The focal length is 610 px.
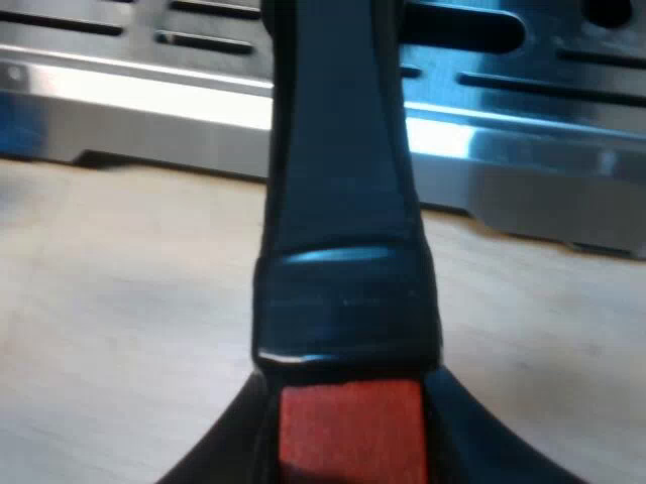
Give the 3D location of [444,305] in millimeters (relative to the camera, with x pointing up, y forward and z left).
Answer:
(-21, 249, -46)

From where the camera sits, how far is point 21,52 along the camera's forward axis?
0.231 metres

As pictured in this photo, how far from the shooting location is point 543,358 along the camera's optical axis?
0.787ft

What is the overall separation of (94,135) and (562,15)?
0.183 metres

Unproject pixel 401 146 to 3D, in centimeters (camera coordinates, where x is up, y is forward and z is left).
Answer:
(1.7, 10.0, -1.1)

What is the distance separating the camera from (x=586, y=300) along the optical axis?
248 millimetres

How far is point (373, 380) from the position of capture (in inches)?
3.38

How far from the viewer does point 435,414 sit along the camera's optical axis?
3.32 inches

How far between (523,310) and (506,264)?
2.0 cm

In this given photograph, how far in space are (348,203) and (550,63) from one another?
161 mm

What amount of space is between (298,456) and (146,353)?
6.89 inches

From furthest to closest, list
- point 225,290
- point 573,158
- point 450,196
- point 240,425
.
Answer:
point 225,290 > point 450,196 > point 573,158 > point 240,425

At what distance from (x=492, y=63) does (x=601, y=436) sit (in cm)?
14.2

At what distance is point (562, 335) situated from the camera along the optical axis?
243mm

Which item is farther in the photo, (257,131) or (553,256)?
(553,256)

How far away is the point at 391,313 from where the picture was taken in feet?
0.286

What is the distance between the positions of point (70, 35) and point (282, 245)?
18.6cm

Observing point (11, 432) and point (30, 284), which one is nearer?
point (11, 432)

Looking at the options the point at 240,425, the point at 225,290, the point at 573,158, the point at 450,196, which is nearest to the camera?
the point at 240,425

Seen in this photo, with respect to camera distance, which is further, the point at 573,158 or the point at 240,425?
the point at 573,158

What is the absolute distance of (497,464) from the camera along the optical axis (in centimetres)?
7.1

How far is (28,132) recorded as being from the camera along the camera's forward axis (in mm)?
247

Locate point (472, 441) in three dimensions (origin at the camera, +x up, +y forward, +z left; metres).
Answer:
(-0.023, 0.077, -0.017)
